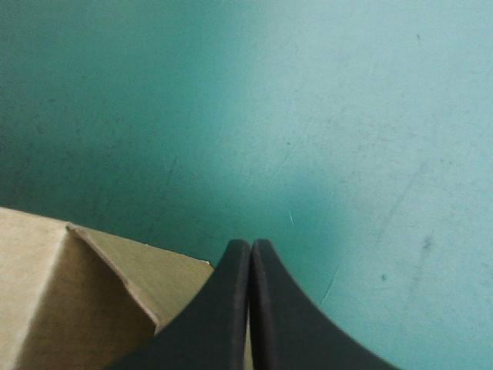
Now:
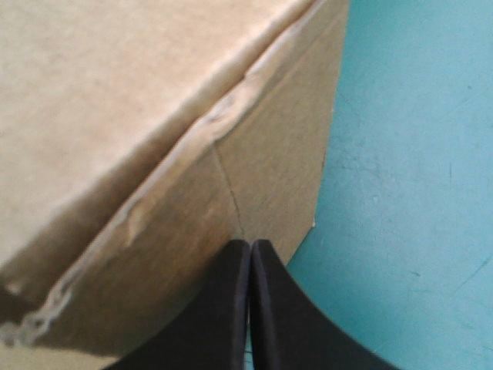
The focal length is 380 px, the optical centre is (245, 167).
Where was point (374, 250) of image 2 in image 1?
hidden
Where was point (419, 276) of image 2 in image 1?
hidden
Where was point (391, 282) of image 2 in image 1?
hidden
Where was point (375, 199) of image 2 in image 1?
hidden
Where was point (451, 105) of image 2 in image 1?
[277, 166]
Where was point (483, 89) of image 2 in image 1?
[297, 147]
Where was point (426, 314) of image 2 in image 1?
hidden
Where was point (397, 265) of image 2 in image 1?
hidden
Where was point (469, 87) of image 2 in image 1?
[286, 147]
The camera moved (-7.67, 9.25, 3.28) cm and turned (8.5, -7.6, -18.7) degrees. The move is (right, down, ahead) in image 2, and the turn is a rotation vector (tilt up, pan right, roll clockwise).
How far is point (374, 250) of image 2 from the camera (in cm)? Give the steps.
Match in image 1: hidden, so can't triangulate
Depth ≈ 23.1 cm
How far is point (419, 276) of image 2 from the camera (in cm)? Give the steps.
Match in image 1: hidden, so can't triangulate
Depth ≈ 22.3 cm
